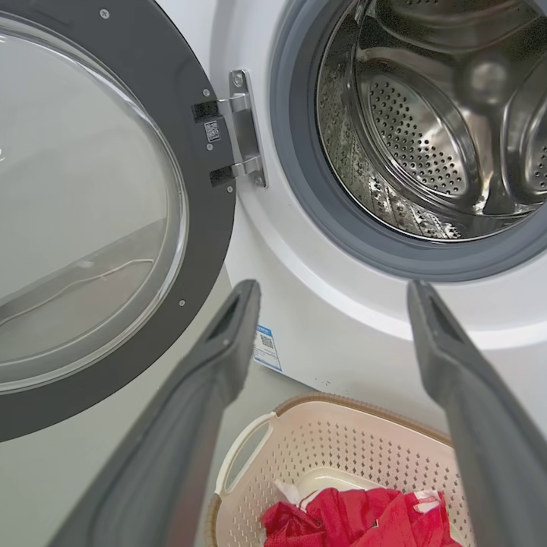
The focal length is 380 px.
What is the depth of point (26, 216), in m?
0.325
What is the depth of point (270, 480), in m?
0.515
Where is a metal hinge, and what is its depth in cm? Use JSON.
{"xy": [232, 107], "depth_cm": 44.5}
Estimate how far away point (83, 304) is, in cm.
37.9
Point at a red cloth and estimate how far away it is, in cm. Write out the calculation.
Location: (354, 517)
Edges: (261, 517), (447, 517)
Span in pixels = 447 − 261 = 186 px
Real span ≈ 24.6 cm
Depth = focal length × real span ÷ span in pixels = 380 × 24.6 ÷ 186 = 50.3 cm
